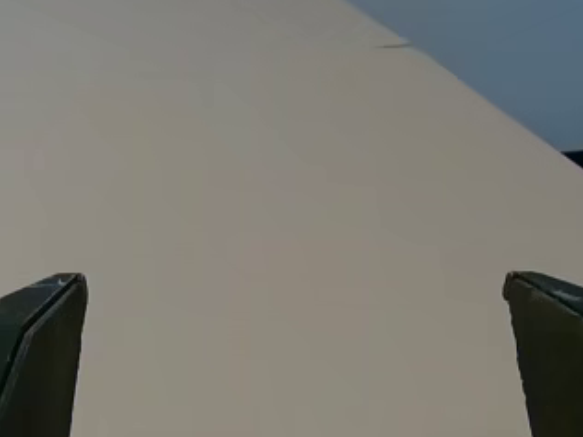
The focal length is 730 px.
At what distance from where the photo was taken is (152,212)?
0.29 m

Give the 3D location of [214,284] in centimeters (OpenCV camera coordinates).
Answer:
(-2.7, 2.3, 25.1)

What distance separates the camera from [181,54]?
1.505ft

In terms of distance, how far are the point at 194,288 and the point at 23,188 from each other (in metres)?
0.10

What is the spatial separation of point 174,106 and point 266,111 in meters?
0.05

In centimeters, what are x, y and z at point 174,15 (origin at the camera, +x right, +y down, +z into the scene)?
(-8.5, -14.6, 52.6)

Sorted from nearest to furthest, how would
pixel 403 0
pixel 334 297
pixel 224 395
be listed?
pixel 224 395, pixel 334 297, pixel 403 0

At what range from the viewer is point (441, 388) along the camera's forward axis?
217mm

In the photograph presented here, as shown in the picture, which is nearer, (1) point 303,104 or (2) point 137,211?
(2) point 137,211

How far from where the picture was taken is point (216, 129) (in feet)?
1.20

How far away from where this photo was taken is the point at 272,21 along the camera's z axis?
0.54 m

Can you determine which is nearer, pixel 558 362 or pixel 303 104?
pixel 558 362

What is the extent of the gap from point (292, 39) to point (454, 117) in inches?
5.76

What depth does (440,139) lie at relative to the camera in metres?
0.38

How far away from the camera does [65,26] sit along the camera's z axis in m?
0.49

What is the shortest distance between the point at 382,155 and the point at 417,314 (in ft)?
0.41

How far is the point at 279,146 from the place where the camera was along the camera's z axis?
354mm

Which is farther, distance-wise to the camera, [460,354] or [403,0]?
[403,0]

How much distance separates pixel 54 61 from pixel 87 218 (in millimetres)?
187

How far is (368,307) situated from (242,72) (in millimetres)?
233

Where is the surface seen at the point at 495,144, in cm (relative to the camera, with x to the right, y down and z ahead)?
(10.4, -3.7, 38.3)

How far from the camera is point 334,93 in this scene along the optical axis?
42.4cm

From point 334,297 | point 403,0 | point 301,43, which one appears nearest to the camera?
point 334,297
